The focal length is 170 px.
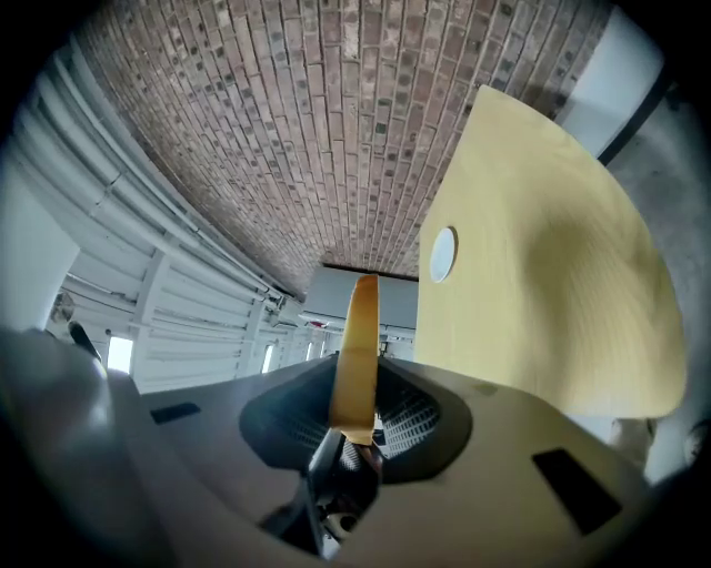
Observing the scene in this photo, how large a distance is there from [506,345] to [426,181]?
0.798 metres

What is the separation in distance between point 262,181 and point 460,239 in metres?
1.070

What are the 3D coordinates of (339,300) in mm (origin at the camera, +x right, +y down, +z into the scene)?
(-172, 194, 1678)

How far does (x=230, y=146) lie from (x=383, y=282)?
165.9 centimetres

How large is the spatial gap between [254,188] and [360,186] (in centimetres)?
67.9

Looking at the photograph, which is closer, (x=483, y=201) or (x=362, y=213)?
(x=483, y=201)

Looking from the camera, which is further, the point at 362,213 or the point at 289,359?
the point at 289,359

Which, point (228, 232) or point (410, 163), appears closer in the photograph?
point (410, 163)

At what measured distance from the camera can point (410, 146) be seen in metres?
0.571

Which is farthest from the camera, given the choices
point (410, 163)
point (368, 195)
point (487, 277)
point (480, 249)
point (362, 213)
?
point (362, 213)

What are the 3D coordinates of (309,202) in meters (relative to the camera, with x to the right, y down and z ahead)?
(-0.300, -0.502, 0.992)

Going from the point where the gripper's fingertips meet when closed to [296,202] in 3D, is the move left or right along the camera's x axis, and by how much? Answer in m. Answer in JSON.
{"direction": "left", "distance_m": 0.387}

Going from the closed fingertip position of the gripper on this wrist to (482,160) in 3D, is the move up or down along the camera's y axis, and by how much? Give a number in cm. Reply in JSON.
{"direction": "up", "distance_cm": 31.5}

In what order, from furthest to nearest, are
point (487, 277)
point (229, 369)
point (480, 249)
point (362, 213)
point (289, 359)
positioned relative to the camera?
point (289, 359)
point (229, 369)
point (362, 213)
point (480, 249)
point (487, 277)

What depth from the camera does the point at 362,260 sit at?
5.405ft

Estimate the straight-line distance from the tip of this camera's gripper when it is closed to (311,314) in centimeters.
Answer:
159.4

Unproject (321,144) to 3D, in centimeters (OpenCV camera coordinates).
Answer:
(-15.5, -60.7, 61.8)

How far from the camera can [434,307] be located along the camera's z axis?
0.465 m

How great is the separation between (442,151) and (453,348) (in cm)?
74.3

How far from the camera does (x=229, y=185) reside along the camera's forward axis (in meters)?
0.877

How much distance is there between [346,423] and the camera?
0.224 ft

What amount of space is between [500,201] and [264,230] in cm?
161.1

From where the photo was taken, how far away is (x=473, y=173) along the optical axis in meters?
0.305

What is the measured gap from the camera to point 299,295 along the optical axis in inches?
156.30

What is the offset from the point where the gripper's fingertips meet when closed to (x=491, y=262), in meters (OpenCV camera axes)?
(0.239, -0.085, 0.135)

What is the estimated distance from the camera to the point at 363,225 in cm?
114.1

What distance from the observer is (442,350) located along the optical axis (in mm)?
360
